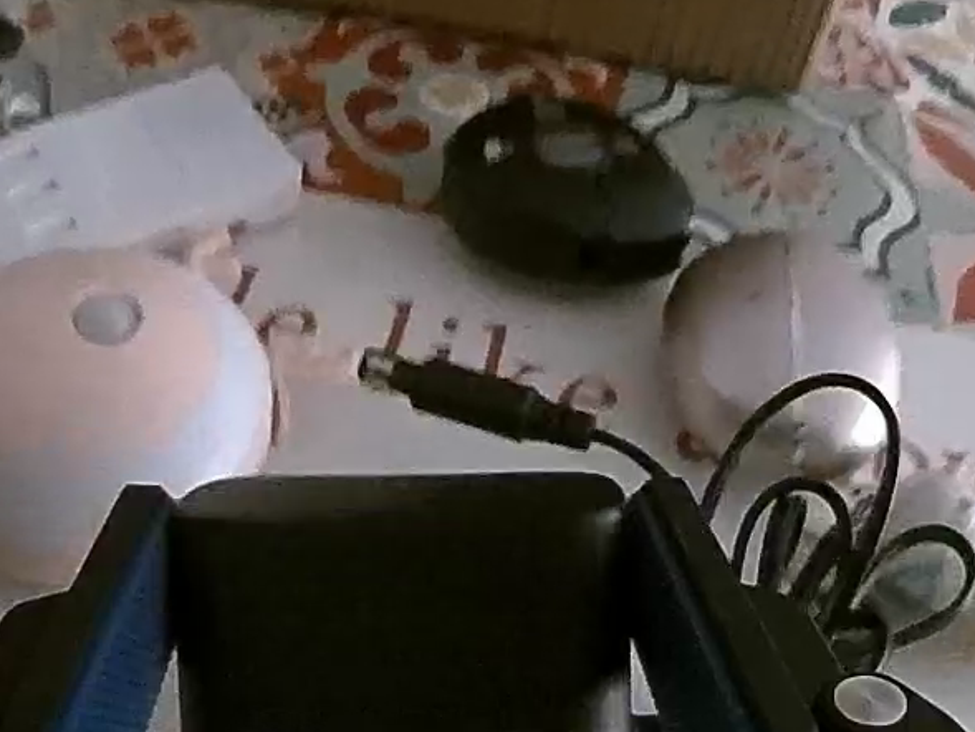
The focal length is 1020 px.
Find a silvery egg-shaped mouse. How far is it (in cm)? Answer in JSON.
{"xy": [783, 346], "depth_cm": 18.9}
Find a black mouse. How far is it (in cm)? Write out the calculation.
Pixel: (560, 197)
Opposite edges: (442, 172), (694, 211)
Apparent span = sqrt((694 - 442)^2 + (211 - 172)^2) = 255 px
Real span ≈ 5.8 cm
Depth = focal length * real span / apparent span = 1020 * 5.8 / 255 = 23.2 cm
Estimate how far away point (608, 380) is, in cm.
21.6
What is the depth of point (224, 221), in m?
0.23
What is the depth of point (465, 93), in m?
0.29
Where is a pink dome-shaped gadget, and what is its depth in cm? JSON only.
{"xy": [88, 413], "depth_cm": 16.3}
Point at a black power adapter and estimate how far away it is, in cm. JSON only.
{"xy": [403, 636], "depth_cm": 10.0}
